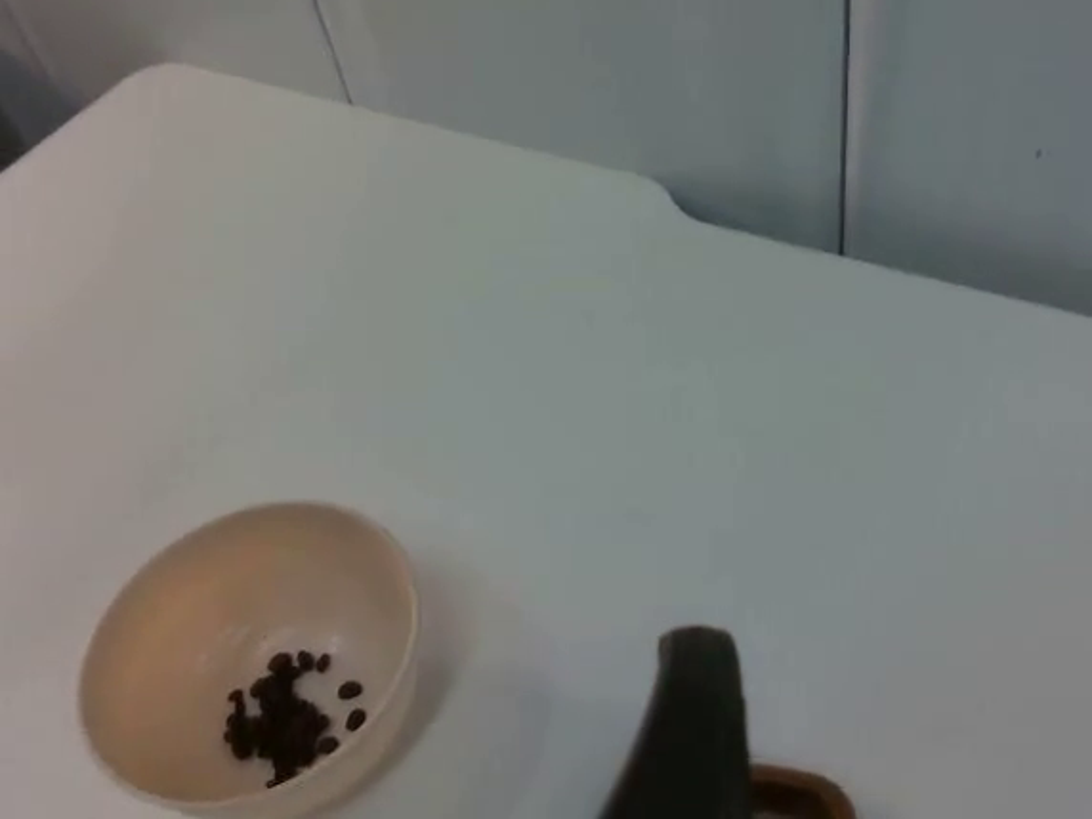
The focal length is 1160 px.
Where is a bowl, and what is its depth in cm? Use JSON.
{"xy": [273, 579], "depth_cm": 56.0}
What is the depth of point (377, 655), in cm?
55.3
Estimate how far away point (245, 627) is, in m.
0.56
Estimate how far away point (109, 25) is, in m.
0.98
